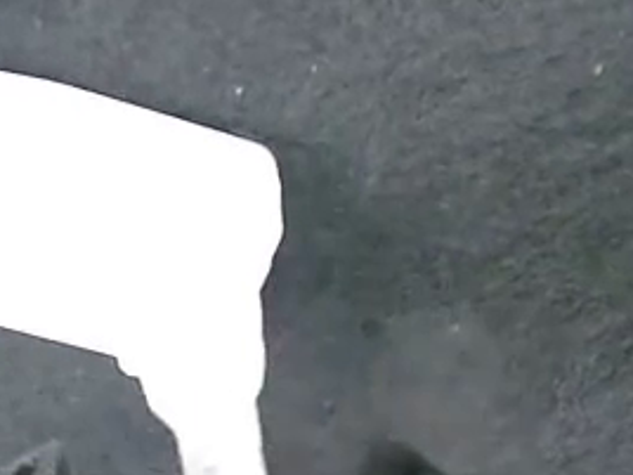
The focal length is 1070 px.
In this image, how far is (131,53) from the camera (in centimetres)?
14.3

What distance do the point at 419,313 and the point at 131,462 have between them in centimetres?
5.5

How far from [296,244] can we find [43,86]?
43mm

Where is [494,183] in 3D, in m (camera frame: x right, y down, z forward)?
(0.024, -0.007, 0.157)

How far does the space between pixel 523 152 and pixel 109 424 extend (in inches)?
3.06

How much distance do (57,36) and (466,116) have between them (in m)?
0.055

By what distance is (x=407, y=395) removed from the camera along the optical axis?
0.575ft

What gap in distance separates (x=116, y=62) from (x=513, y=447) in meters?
0.092

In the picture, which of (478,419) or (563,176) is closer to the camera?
(563,176)

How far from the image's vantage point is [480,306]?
0.167m

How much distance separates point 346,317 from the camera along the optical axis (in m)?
0.167

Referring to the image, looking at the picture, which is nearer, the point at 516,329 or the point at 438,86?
the point at 438,86

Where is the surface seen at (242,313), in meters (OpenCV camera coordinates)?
(-0.010, 0.010, 0.148)

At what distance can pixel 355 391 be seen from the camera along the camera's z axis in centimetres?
17.4

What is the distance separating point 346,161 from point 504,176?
0.072 ft

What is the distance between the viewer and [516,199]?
0.158m

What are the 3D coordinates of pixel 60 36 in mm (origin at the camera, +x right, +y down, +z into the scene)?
(-34, -26, 141)

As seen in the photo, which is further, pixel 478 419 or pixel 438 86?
pixel 478 419

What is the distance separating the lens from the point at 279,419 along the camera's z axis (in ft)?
0.579

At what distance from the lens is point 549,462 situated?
0.184 meters

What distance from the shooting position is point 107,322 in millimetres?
145
